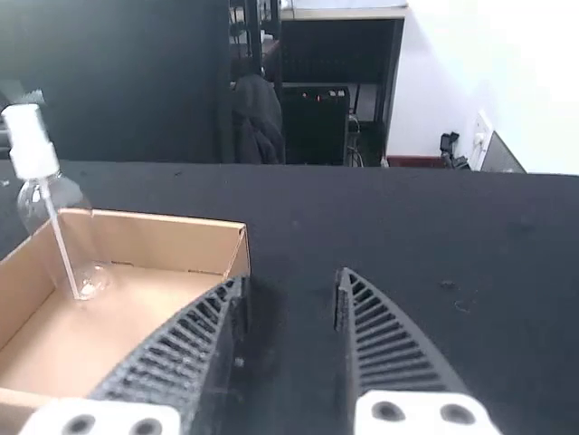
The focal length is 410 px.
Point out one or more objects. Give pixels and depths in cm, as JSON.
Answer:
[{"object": "bottle", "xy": [41, 199], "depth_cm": 24.4}, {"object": "box", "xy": [145, 245], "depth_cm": 30.4}]

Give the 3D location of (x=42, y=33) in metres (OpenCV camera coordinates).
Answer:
(-0.323, -0.235, 0.518)

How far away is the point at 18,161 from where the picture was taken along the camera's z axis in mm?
229

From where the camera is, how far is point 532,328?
0.263 meters

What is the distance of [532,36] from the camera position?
0.891m

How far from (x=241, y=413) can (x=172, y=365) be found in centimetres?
15.3

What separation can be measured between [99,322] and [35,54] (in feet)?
1.426

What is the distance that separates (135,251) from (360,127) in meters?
1.489

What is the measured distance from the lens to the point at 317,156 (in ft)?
5.172

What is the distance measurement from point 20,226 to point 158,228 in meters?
0.173

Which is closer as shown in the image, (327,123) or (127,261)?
(127,261)

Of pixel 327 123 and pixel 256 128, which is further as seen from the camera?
pixel 327 123

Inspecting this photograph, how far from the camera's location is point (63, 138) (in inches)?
23.89

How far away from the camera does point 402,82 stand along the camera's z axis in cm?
152.1

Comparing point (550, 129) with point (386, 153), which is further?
point (386, 153)

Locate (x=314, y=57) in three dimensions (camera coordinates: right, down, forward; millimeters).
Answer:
(67, -596, 1522)

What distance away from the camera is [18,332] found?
27.3 centimetres

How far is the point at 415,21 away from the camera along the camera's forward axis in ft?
4.606
